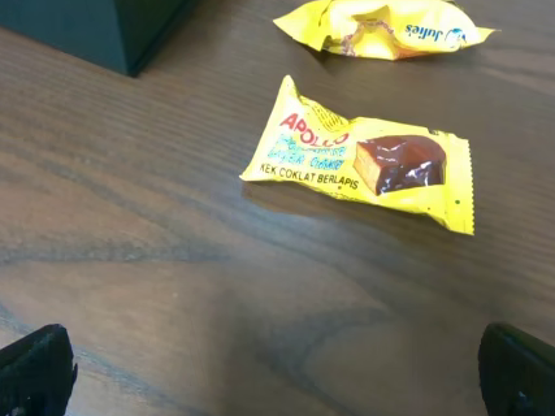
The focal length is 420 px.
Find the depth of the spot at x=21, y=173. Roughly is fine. 19 centimeters
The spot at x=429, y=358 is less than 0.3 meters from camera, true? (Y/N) Y
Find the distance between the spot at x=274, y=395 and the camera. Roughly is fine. 17 centimeters
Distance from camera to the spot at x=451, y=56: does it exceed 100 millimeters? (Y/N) Y
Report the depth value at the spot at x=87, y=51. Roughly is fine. 22 centimeters
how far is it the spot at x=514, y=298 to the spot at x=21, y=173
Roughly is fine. 24 centimeters
